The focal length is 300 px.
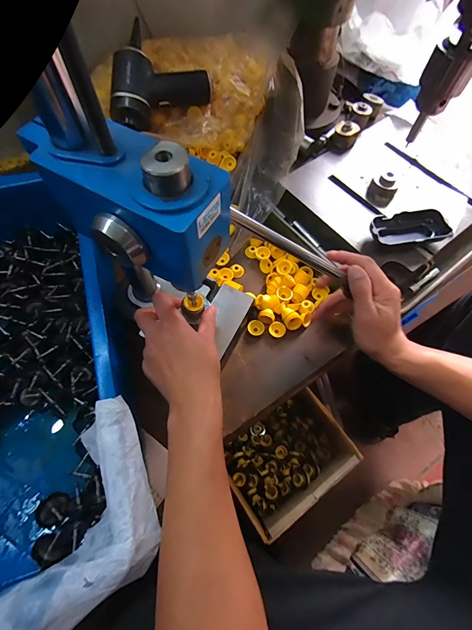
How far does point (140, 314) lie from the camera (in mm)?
349

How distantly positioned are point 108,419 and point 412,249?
17.88 inches

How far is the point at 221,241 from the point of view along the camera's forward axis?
256 millimetres

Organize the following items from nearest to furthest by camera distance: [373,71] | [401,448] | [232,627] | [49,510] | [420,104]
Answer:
[232,627] < [49,510] < [420,104] < [373,71] < [401,448]

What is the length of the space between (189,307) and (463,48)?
1.316 feet

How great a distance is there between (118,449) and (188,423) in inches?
2.55

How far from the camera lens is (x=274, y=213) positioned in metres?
0.503

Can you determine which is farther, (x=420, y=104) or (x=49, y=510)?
(x=420, y=104)

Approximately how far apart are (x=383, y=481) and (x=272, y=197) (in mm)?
714

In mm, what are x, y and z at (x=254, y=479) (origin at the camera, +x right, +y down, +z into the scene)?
(35, 315, 583)

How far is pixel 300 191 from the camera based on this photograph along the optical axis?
490 mm

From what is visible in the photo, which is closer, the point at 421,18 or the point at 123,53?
the point at 123,53

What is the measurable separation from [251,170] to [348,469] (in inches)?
22.32

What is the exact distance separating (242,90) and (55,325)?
1.569 feet

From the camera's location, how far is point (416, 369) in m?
0.345

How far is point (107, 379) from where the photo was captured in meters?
0.298

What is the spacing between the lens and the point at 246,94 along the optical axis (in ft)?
1.679

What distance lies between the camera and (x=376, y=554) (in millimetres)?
473

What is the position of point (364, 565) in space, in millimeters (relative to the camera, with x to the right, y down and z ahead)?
(198, 387, 468)

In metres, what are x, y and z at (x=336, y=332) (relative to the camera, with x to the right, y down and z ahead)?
(0.153, 0.026, 0.461)

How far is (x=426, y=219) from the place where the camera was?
451mm

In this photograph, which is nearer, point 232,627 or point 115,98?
point 232,627

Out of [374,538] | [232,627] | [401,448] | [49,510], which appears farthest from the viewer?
[401,448]
